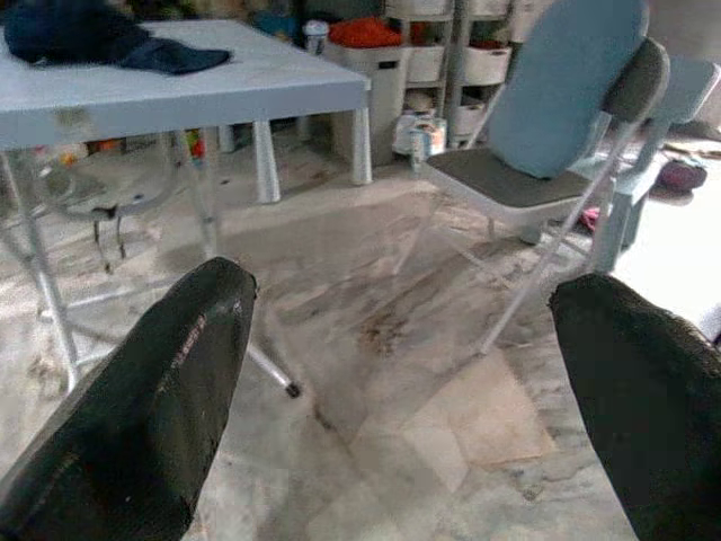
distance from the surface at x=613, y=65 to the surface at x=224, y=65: 842 millimetres
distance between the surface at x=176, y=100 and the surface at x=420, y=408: 813 millimetres
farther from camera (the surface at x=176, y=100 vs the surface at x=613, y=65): the surface at x=613, y=65
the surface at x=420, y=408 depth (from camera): 1044 millimetres
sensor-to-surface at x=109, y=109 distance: 494 millimetres
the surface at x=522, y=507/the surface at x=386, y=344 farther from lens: the surface at x=386, y=344
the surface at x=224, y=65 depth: 671 millimetres
